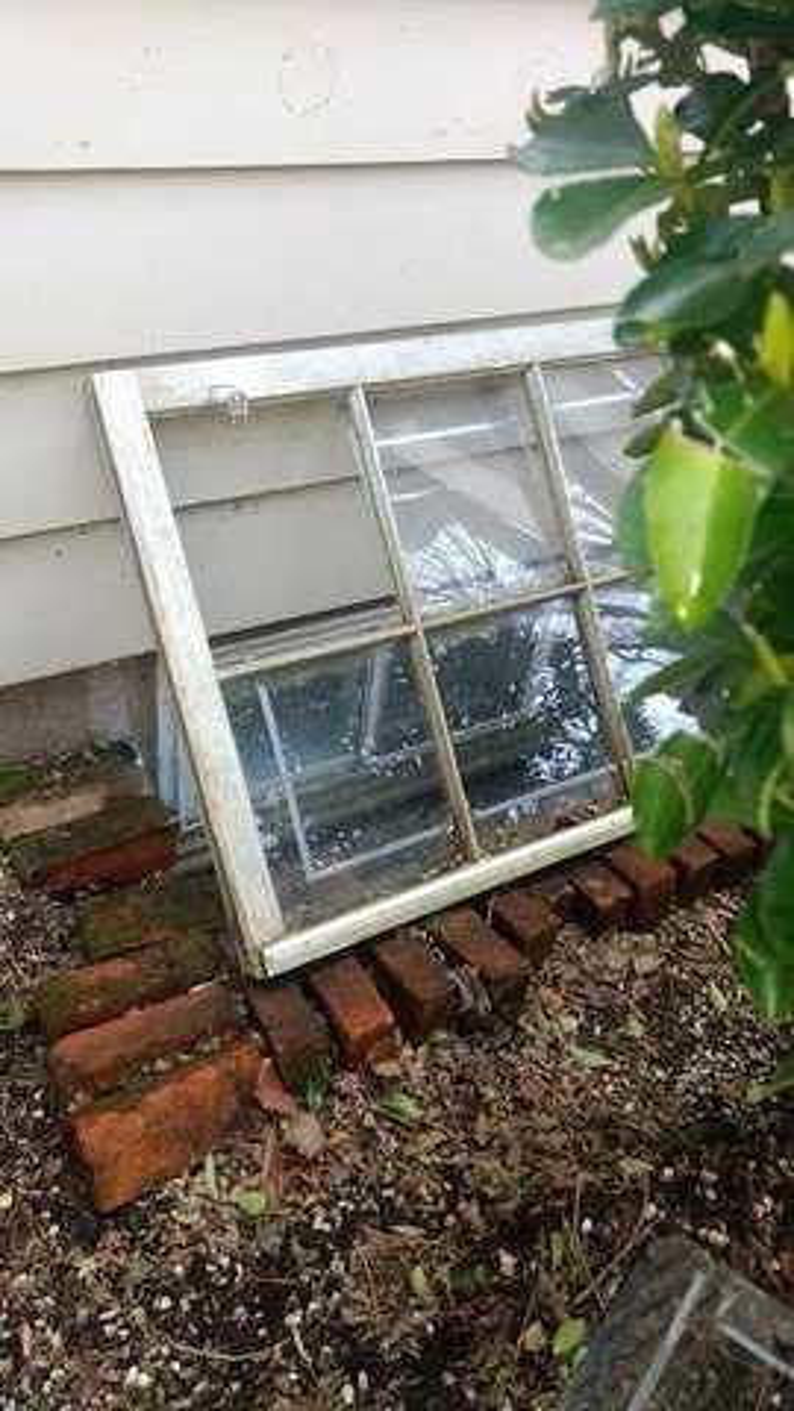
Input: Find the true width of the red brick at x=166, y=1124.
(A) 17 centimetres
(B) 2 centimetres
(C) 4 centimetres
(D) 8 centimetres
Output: (D)
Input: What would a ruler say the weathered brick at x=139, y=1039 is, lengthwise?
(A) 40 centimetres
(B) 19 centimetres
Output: (B)
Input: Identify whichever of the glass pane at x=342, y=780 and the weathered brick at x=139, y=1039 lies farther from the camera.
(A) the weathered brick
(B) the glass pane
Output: (B)
